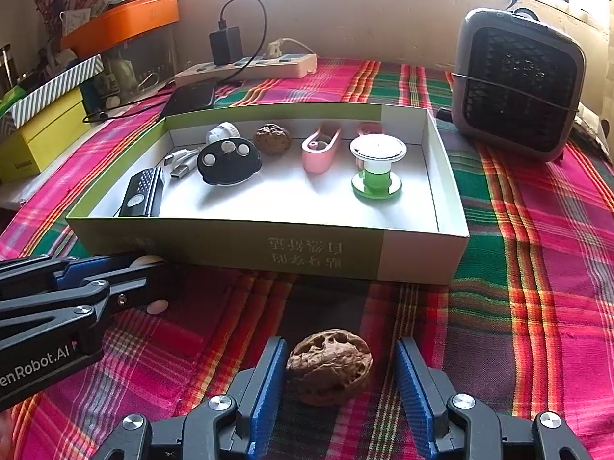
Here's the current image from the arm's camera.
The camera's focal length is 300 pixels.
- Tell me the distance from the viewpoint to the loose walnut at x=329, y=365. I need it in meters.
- Roughly 0.098m.
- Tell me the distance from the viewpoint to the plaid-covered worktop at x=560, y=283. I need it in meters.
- Roughly 0.146m.
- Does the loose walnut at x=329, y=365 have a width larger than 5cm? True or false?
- False
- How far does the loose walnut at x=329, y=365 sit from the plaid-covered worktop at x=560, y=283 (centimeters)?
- Close to 14.7cm.
